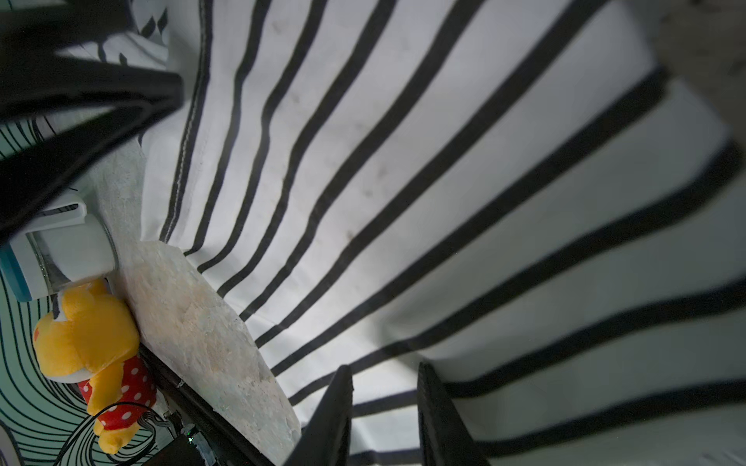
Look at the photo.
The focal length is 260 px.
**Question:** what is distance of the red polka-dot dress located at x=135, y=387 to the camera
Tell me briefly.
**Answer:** Maybe 352 mm.

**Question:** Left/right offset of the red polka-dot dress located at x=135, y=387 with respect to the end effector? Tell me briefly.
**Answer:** Around 329 mm to the left.

